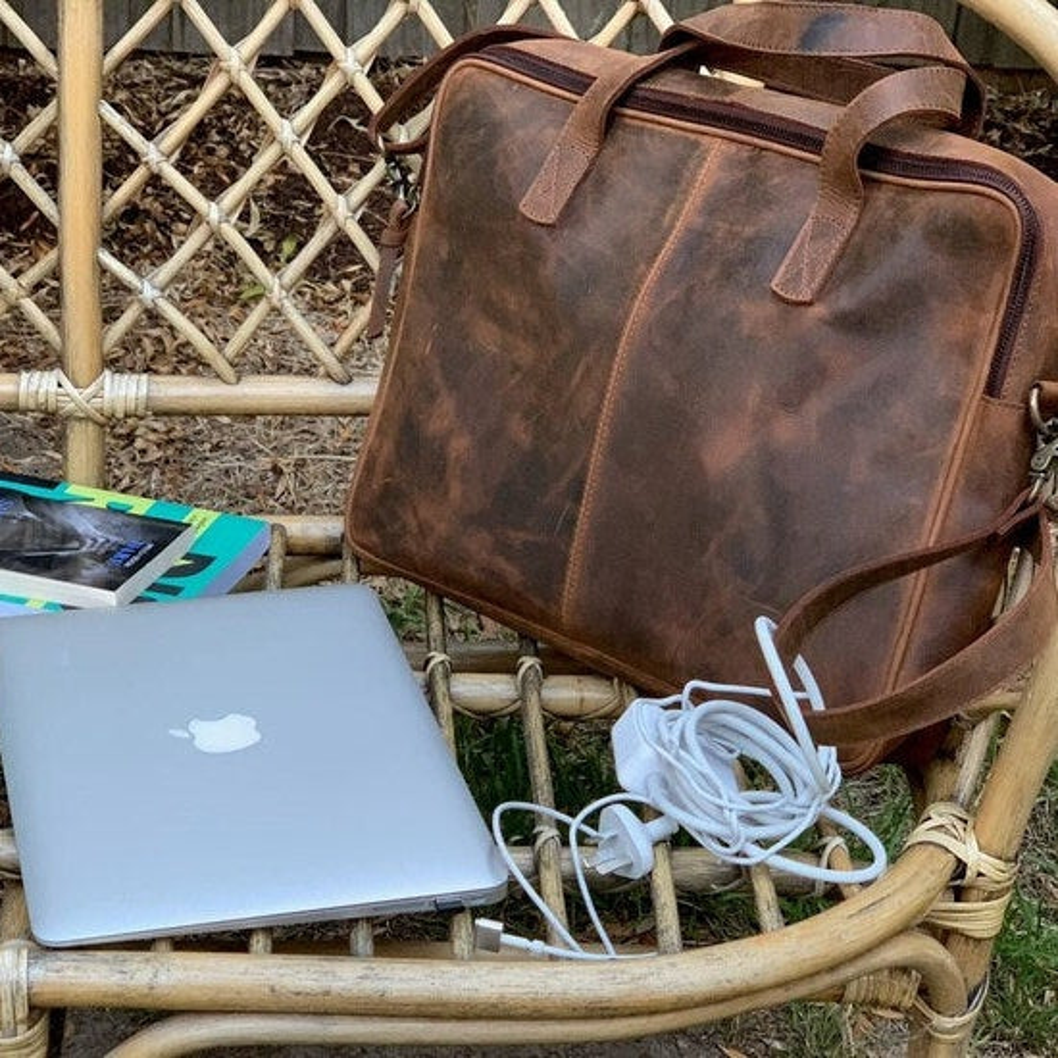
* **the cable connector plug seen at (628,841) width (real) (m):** 0.04
